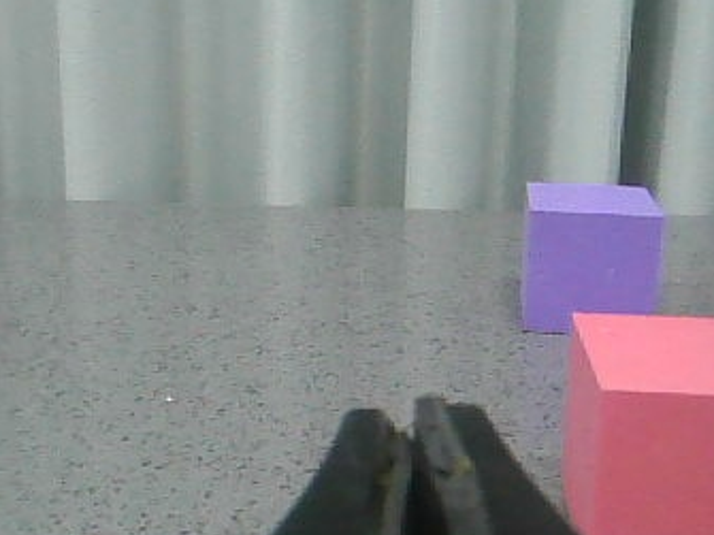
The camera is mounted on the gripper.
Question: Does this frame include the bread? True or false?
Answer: False.

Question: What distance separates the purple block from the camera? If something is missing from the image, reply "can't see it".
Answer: 47.6 cm.

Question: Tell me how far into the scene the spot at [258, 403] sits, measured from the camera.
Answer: 41.2 cm.

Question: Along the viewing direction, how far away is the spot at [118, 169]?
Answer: 72.1 cm.

